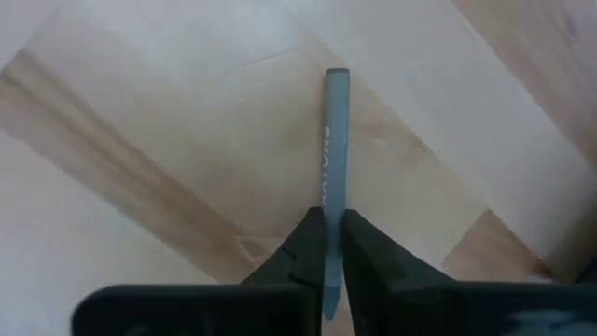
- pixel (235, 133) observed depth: 98mm
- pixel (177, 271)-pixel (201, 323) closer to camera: Pixel (201, 323)
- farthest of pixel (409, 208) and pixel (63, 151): Pixel (409, 208)
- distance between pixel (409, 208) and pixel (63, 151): 114mm
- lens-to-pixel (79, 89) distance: 89mm
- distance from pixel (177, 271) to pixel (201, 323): 72mm
